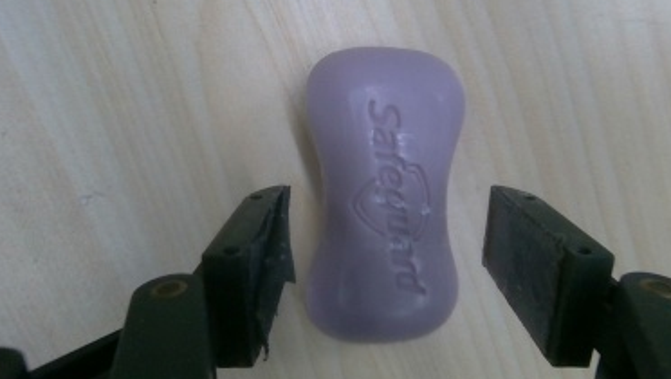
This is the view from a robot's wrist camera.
depth from camera for the surface at 26,170
Give it in cm.
12.7 centimetres

depth from camera for the surface at 74,374
Give it in cm.
6.3 centimetres

depth from camera for the surface at 612,370
Give it in cm.
6.4 centimetres

depth from camera for the surface at 67,240
Give it in cm.
13.1 centimetres

depth from camera for the surface at 271,342
Give it in cm.
14.6 centimetres

depth from camera for the surface at 455,179
Give it in cm.
14.8 centimetres

Find the distance between the surface at 455,179 and the surface at 612,370. Give it in cm.
9.1 centimetres

Guess how far the surface at 222,55 is from the lens. Give it in cm.
13.0 centimetres

